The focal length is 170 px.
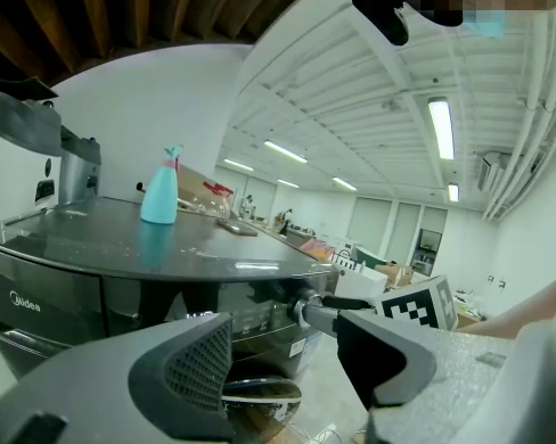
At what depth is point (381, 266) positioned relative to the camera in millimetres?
4216

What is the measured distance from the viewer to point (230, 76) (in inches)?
56.97

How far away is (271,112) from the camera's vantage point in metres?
2.908

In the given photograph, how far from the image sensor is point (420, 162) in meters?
2.684

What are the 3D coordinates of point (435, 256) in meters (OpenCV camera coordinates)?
(4.676, 1.027, 3.846)

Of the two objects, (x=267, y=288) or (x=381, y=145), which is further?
(x=381, y=145)

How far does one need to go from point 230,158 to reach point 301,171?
97.89 inches

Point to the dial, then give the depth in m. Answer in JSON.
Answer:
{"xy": [304, 301], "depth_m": 0.265}

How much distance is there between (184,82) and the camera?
46.75 inches

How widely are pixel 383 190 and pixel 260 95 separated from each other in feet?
14.187

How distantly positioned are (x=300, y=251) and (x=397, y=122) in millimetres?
2781

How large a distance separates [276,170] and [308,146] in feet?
6.047

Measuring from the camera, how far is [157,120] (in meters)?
1.173

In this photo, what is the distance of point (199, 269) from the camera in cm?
19.5

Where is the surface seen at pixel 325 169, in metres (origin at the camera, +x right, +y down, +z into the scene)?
(1.460, -1.663, 5.057)

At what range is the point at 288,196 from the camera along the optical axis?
649.0 cm

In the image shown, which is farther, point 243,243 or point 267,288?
point 243,243

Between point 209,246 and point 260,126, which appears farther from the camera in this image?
point 260,126
